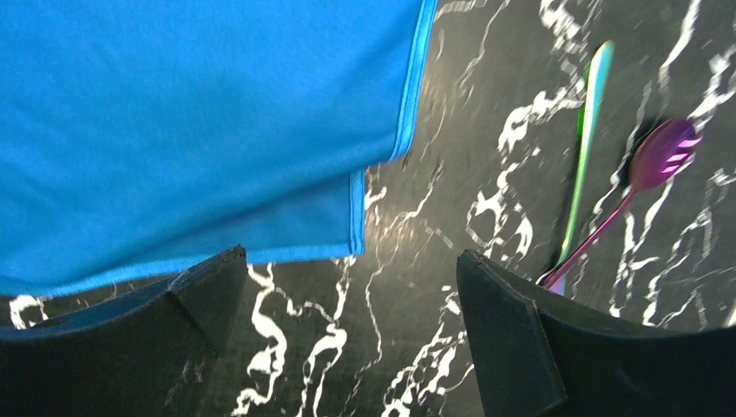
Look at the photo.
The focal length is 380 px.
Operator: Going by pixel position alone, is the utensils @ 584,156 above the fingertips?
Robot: Yes.
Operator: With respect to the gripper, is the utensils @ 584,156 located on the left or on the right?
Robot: Right.
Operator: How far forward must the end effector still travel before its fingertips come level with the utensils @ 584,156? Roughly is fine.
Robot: Around 10 cm.
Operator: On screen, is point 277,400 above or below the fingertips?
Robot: Below.
